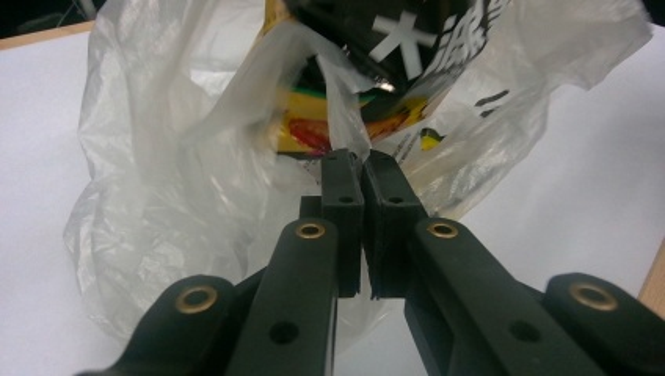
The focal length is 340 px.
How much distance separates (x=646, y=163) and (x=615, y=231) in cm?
10.2

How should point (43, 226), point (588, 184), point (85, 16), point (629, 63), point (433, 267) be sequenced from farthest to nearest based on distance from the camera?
point (85, 16) → point (629, 63) → point (588, 184) → point (43, 226) → point (433, 267)

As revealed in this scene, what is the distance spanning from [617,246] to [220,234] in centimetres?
25.8

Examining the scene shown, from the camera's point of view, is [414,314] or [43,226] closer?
[414,314]

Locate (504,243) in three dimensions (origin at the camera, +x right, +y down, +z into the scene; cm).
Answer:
(11.2, 3.6, 22.1)

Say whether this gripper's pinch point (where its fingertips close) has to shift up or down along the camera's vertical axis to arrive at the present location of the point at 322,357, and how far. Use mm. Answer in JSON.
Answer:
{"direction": "down", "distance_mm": 22}

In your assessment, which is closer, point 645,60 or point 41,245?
point 41,245

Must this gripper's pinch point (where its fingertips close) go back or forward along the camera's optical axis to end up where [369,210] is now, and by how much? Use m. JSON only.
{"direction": "back", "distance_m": 0.019}

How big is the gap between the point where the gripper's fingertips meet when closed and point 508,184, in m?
0.191

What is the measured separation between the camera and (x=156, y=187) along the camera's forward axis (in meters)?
0.191

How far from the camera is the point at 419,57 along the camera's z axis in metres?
0.105

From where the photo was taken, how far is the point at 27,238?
0.642ft

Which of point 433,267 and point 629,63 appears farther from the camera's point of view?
point 629,63

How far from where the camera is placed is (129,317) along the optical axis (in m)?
0.167

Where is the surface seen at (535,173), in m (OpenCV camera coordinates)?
(0.160, -0.012, 0.267)

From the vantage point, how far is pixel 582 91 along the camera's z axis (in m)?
0.358

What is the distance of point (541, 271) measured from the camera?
210 millimetres

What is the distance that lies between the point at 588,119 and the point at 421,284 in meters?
0.350

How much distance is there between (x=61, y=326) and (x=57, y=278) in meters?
0.030

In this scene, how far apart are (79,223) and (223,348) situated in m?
0.189

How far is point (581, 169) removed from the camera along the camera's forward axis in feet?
0.904

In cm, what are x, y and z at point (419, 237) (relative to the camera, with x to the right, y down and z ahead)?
(1.9, 1.1, 7.4)

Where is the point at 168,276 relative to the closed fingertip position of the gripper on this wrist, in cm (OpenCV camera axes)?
(-9.6, 4.4, 6.6)

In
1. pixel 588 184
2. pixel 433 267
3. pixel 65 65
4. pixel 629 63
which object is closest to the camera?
pixel 433 267

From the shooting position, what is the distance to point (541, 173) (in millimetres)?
268

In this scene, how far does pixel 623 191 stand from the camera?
26.4 cm

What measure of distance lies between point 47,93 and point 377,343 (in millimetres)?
326
